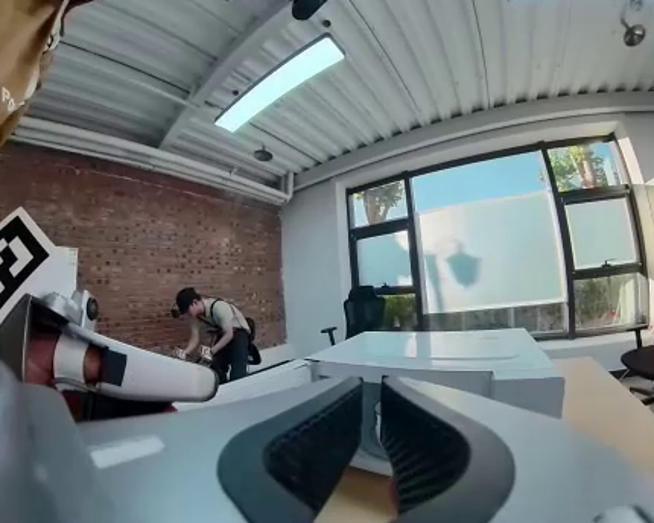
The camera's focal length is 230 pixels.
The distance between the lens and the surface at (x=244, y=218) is 3.35 metres.
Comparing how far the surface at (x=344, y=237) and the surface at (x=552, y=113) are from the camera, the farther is the surface at (x=344, y=237).
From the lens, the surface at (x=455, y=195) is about 2.43 metres away.
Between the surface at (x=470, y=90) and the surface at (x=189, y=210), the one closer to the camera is the surface at (x=470, y=90).
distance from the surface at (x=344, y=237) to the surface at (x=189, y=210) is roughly 2.04 metres
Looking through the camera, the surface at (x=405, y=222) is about 2.82 metres away.
